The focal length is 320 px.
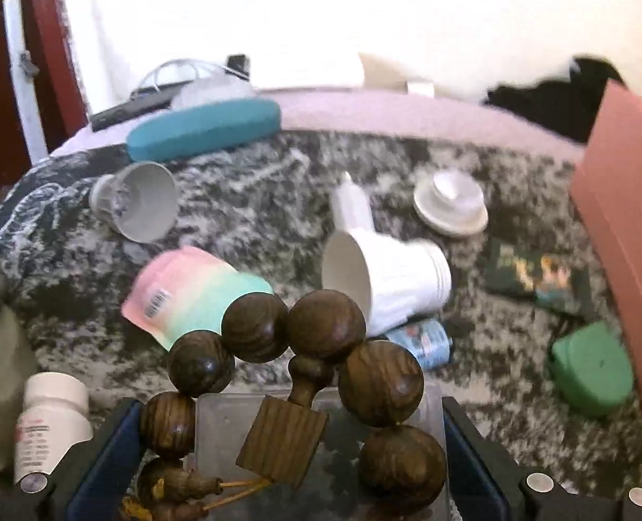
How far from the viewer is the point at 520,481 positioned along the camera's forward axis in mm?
62

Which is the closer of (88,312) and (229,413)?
(229,413)

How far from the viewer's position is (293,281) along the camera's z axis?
0.21 m

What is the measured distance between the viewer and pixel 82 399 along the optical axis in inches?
5.38

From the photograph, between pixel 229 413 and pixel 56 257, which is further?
pixel 56 257

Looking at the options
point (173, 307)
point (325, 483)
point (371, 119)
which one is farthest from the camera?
point (371, 119)

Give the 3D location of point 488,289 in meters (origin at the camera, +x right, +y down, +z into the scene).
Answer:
(0.104, 0.016, 0.202)

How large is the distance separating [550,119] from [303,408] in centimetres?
52.6

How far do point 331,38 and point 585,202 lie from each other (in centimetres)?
44.4

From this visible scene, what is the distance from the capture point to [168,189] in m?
0.24

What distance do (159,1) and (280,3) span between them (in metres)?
0.23

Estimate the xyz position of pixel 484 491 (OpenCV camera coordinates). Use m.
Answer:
(0.042, 0.055, 0.066)

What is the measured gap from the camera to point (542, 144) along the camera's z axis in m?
0.38

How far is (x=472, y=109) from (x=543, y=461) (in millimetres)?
439

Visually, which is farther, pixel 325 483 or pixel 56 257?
pixel 56 257

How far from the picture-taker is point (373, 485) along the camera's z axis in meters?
0.07

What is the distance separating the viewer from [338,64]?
1.432 ft

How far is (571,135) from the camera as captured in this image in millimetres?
397

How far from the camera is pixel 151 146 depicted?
29.6 cm

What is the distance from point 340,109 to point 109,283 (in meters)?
0.31

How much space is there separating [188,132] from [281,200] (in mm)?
126

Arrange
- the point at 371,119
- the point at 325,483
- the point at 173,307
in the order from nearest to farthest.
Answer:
the point at 325,483
the point at 173,307
the point at 371,119

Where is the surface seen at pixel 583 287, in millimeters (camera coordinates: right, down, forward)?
(193, 16, 205)
